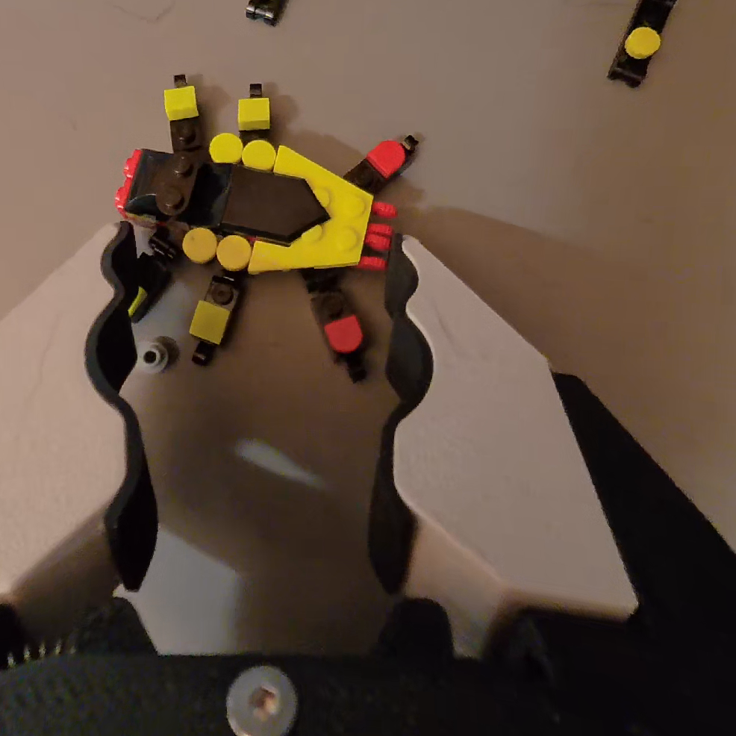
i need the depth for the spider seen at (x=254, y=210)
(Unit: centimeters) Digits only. 13.1
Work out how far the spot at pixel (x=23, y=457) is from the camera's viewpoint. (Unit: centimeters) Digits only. 7.3
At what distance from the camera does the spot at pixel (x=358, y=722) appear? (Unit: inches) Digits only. 2.1
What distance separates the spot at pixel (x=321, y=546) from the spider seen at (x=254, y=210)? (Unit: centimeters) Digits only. 8.0
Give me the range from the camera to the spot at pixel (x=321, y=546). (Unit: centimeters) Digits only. 14.8
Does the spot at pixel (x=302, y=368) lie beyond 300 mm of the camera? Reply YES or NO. NO
